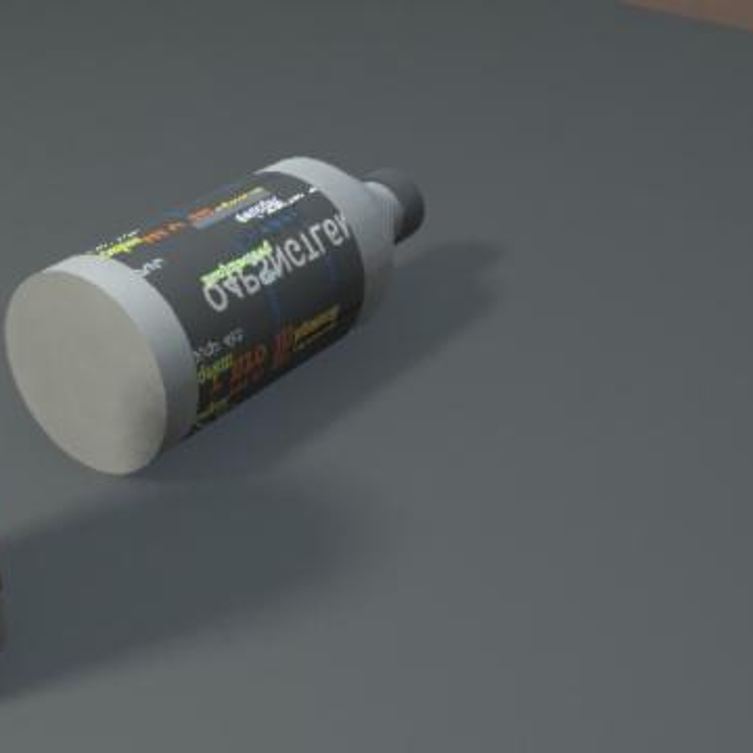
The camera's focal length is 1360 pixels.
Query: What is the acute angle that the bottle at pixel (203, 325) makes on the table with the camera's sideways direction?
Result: 57°
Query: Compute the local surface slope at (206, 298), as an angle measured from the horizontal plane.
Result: 51°
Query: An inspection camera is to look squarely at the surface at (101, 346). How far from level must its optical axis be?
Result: 0°
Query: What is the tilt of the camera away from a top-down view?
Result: 62°
